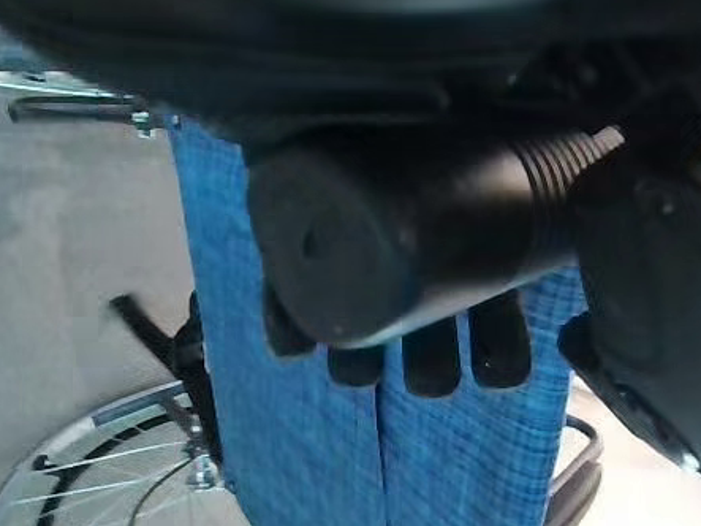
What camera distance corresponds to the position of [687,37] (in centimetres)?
5.4

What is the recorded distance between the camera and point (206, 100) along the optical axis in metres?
0.067

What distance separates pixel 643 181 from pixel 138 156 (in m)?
0.882

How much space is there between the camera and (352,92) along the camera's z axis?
0.065 metres

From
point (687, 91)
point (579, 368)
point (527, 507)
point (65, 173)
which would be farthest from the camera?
point (65, 173)

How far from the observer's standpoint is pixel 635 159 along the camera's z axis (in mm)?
60

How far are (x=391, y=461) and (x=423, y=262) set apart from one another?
0.791 ft

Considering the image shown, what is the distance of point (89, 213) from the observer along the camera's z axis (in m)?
0.805

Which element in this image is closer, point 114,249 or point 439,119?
point 439,119

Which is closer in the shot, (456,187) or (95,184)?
(456,187)

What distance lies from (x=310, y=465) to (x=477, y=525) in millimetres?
154

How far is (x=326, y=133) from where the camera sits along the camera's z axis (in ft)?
0.231

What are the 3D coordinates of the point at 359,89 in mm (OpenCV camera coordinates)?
(2, -22, 64)

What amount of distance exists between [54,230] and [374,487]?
688 millimetres

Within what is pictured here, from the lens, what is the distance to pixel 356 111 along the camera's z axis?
0.224 feet

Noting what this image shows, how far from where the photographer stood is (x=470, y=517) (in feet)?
0.747

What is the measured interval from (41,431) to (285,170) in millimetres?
915

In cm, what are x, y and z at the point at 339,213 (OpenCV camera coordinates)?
(-0.1, -0.7, 6.9)

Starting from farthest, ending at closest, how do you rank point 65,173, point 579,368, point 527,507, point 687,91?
point 65,173 → point 527,507 → point 579,368 → point 687,91

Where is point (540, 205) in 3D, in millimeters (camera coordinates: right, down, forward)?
(31, -9, 75)

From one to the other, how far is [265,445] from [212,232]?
0.180 m

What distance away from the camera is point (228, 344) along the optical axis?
1.305ft

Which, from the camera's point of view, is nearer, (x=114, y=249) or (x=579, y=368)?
(x=579, y=368)
